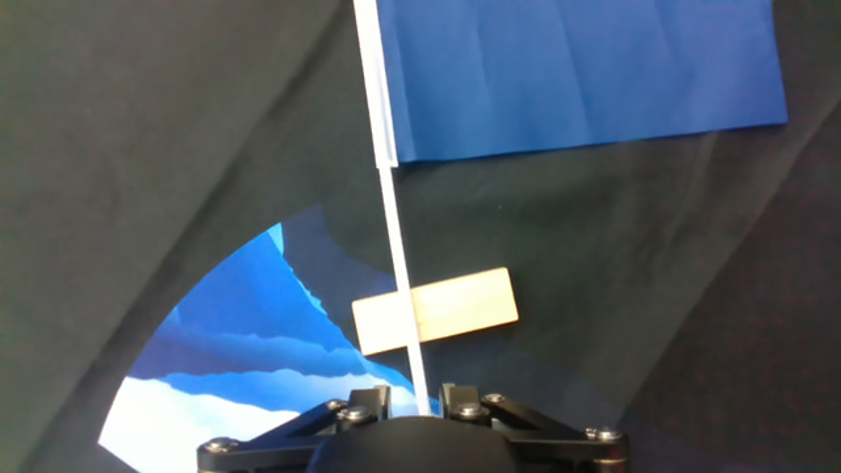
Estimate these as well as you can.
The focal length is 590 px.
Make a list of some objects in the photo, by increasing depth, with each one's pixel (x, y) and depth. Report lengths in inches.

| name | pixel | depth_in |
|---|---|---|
| wooden block | [469, 302] | 10.9 |
| blue flag | [467, 78] | 11.5 |

